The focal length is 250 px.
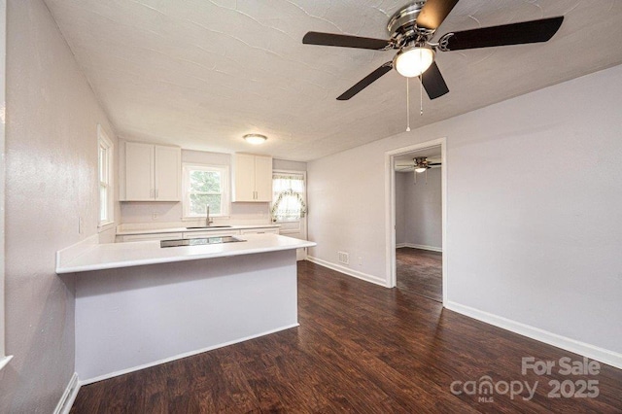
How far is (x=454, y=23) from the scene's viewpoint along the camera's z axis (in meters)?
1.50

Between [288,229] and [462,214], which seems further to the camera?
[288,229]

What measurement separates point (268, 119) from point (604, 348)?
3.79 meters

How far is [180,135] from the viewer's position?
3.72 m

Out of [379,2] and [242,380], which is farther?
[242,380]

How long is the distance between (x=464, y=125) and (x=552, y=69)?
946 millimetres

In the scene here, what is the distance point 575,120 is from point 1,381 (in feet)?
12.9

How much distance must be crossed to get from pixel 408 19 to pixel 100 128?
2.99 m

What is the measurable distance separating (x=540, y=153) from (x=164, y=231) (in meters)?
4.87

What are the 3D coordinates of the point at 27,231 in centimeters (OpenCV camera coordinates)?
(-130, 11, 115)

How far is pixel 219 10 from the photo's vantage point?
137 centimetres

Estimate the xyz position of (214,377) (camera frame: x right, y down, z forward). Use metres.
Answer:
(-0.74, 1.31, 1.91)

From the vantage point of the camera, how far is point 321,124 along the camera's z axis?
325cm

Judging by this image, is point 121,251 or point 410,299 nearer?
point 121,251

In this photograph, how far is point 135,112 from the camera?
2814 mm

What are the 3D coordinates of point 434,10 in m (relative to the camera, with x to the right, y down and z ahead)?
(0.56, -0.89, 1.12)

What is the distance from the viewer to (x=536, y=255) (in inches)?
93.9

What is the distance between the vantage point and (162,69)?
1.94 metres

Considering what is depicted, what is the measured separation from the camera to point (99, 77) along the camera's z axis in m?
2.05

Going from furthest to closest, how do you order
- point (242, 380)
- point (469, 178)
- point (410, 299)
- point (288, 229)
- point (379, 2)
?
point (288, 229) > point (410, 299) > point (469, 178) > point (242, 380) > point (379, 2)

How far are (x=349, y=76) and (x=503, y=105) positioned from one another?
1.77 meters

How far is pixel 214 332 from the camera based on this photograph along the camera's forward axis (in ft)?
7.57

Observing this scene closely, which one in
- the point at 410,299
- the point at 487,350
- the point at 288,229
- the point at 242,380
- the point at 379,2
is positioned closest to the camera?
the point at 379,2
